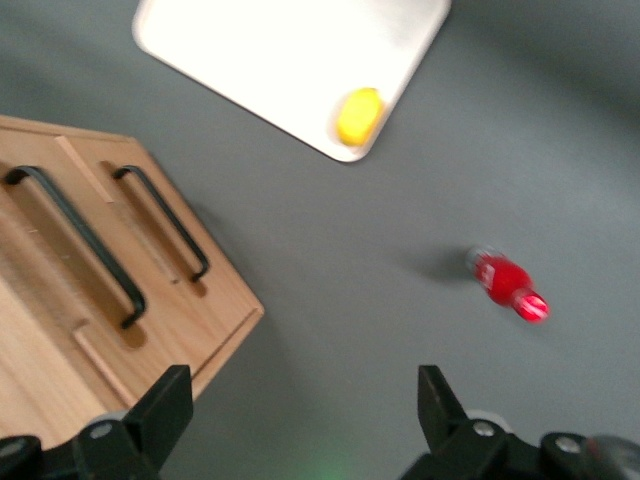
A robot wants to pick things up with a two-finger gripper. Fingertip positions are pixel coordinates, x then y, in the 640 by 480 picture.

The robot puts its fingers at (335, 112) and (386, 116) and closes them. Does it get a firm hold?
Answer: Yes

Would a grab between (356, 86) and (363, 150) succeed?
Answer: Yes

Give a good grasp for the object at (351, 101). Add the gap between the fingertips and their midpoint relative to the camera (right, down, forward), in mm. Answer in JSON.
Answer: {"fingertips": [[337, 106], [382, 130]], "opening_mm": 72, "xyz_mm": [49, -171, 538]}

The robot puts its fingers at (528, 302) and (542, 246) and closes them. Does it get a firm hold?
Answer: No

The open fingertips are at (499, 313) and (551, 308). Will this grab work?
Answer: Yes

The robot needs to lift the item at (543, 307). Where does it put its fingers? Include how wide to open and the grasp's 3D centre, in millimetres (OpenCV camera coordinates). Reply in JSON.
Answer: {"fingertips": [[505, 315], [540, 283]], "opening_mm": 50, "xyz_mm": [215, 65, 416]}

